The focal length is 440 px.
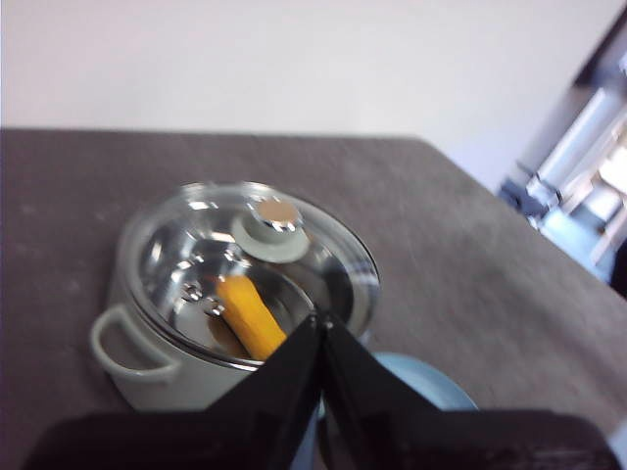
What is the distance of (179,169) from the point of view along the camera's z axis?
2.401ft

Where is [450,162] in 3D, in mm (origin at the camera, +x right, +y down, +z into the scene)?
(335, -191, 1157)

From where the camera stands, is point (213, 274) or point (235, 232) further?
point (213, 274)

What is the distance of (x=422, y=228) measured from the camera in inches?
33.07

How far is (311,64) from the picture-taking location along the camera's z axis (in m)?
0.887

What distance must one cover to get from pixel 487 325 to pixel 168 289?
0.473 metres

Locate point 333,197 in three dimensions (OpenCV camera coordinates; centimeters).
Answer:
(2.3, -7.1, 82.2)

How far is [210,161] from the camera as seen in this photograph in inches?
30.82

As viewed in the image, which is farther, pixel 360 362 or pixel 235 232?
pixel 235 232

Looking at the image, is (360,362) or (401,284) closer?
(360,362)

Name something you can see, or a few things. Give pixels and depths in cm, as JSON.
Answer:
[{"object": "corn", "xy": [250, 315], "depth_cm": 43.2}]

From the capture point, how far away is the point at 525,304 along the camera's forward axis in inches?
29.78

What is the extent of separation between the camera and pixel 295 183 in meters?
0.815

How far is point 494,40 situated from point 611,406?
89.1cm

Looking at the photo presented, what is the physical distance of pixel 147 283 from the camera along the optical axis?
0.397 m

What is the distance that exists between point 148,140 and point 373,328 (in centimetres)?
50.2

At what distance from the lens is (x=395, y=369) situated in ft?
1.763

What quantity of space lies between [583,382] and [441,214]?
1.273ft
